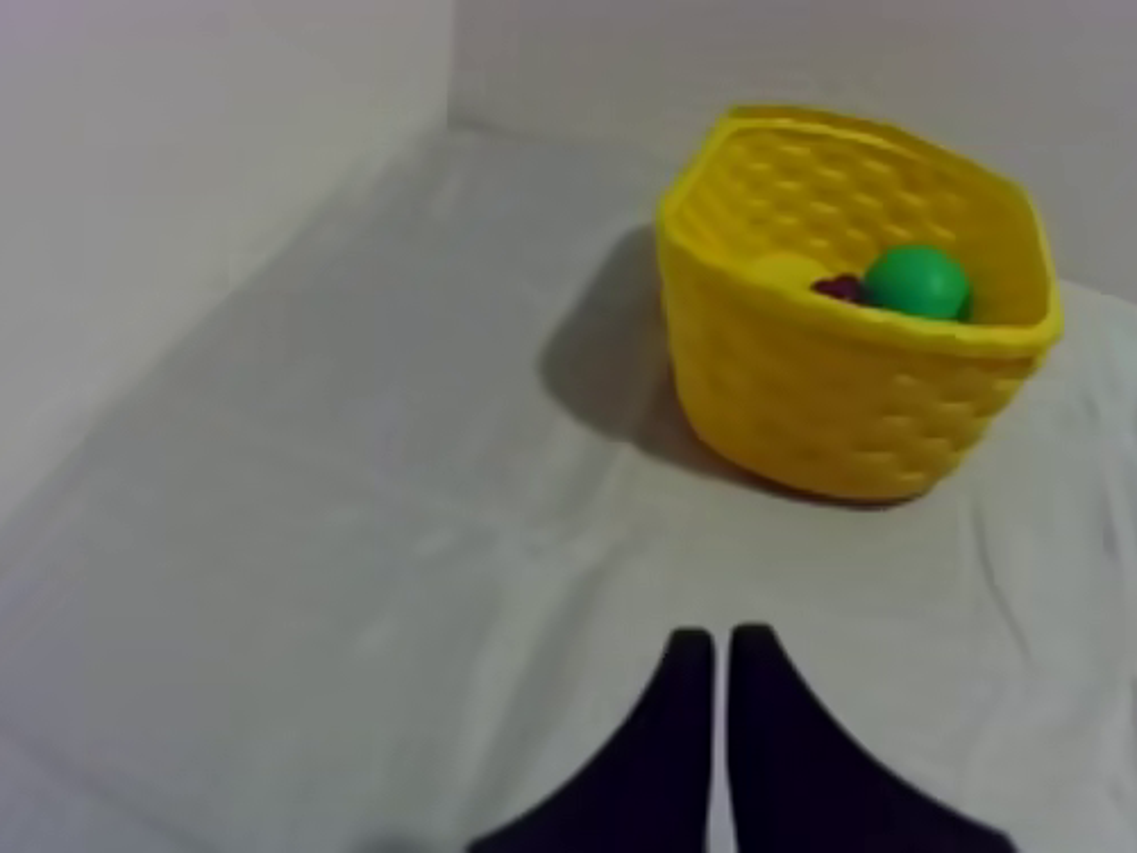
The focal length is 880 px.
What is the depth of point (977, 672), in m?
0.340
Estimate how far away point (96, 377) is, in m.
0.391
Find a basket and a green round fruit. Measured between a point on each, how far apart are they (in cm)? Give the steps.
Basket: at (858, 386), depth: about 36.0 cm
Green round fruit: at (915, 280), depth: about 46.3 cm
Difference in the image plane: about 8.2 cm
Depth difference = 46.3 - 36.0 = 10.3 cm
Distance = sqrt(difference in the image plane^2 + depth difference^2) = sqrt(8.2^2 + 10.3^2) = 13.2 cm
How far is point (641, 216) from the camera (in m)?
0.620
